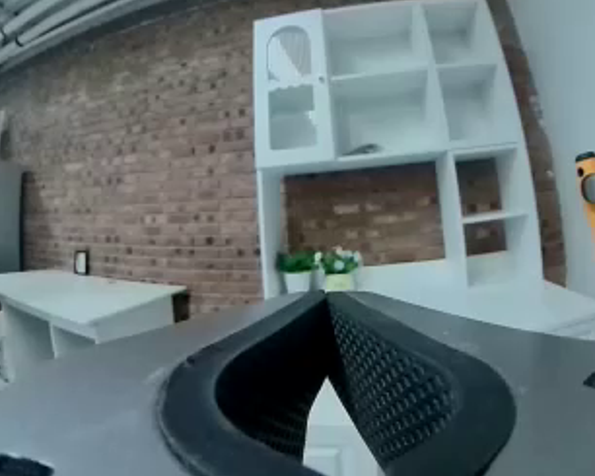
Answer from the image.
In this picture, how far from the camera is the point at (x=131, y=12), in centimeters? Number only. 150.0
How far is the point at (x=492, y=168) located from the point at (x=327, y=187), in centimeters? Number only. 75.5
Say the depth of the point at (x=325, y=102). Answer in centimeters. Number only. 96.9
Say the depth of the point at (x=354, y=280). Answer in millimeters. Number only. 1203
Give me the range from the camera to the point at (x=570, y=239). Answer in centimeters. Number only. 106.6
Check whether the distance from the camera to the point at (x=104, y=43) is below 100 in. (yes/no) yes
